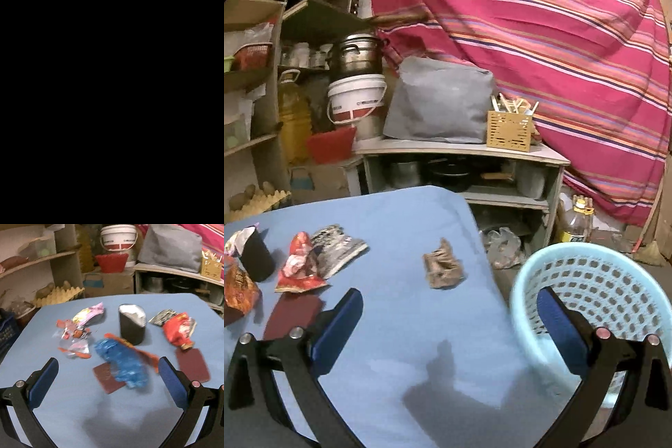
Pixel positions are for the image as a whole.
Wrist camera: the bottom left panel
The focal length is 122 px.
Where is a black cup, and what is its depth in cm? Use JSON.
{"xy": [132, 325], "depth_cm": 23.1}
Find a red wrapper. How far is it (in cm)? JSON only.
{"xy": [178, 331], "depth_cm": 22.5}
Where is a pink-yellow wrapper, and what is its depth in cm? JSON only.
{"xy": [88, 313], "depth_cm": 33.0}
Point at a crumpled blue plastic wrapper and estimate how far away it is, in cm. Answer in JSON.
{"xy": [123, 364], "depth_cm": 15.3}
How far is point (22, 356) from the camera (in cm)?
26.0
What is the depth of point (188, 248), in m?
0.546
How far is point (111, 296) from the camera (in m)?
0.466
